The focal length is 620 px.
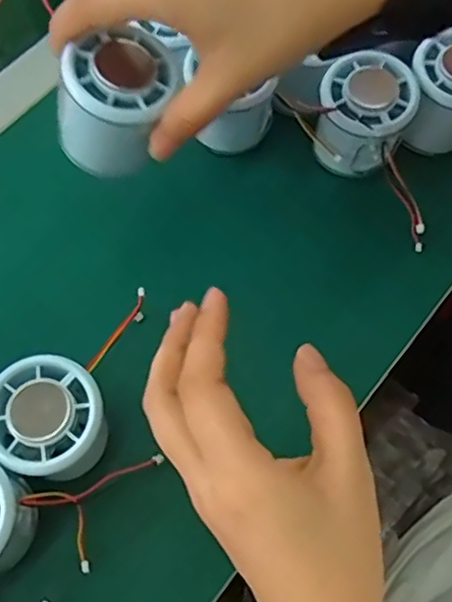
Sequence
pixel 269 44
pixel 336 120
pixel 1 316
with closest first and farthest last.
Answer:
pixel 269 44 < pixel 336 120 < pixel 1 316

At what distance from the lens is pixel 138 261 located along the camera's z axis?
44.9 cm

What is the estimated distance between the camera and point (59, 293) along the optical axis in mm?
443

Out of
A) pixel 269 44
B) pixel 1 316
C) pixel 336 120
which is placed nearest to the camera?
pixel 269 44

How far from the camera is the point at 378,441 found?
52.9 centimetres

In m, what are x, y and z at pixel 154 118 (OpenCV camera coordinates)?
(-0.034, -0.088, 0.297)

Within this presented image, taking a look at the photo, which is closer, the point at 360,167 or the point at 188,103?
the point at 188,103

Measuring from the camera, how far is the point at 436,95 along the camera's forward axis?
1.241 ft

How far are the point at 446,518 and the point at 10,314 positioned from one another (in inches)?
13.80

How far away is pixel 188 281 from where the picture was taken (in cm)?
45.4

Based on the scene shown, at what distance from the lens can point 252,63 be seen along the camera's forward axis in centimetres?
26.5

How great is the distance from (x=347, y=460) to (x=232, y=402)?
52mm

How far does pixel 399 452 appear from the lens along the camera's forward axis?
52.2cm

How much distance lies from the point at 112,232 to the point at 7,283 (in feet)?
0.269

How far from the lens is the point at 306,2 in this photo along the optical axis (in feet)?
0.802

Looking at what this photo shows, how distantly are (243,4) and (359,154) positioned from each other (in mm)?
168

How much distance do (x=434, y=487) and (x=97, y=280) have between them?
305 mm

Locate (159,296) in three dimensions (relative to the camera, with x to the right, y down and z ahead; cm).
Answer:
(-4.9, -0.3, 45.3)

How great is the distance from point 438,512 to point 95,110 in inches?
14.94

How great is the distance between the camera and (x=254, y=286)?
1.498 ft

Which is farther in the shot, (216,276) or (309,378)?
(216,276)

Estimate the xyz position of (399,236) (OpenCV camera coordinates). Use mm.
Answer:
(119, -45, 435)

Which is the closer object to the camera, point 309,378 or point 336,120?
point 309,378
